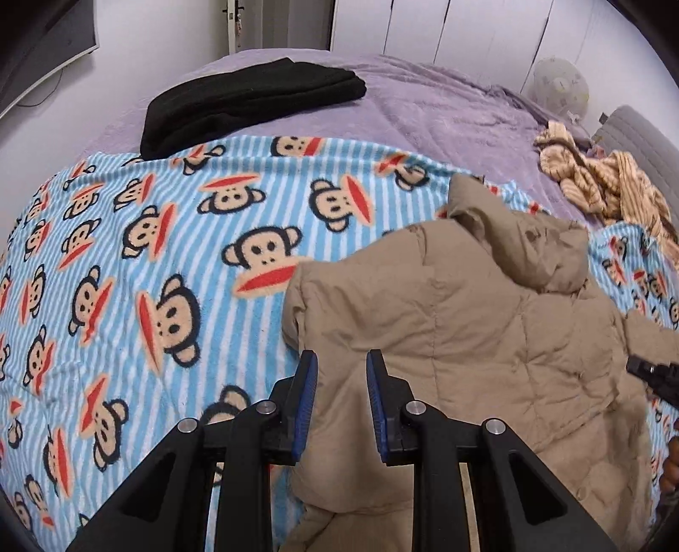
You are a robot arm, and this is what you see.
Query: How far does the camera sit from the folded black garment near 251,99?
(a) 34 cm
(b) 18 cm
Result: (a)
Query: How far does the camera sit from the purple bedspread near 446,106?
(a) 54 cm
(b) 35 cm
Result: (a)
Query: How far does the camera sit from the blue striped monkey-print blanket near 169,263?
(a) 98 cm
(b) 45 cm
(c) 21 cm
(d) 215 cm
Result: (c)
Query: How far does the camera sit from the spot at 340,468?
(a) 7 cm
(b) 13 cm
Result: (b)
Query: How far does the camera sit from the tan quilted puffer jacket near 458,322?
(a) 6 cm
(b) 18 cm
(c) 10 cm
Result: (b)
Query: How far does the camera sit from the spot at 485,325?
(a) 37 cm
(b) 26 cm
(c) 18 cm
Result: (c)
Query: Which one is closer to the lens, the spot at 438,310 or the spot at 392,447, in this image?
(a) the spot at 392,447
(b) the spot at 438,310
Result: (a)
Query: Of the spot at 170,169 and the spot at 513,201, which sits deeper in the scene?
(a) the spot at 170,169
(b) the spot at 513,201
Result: (b)
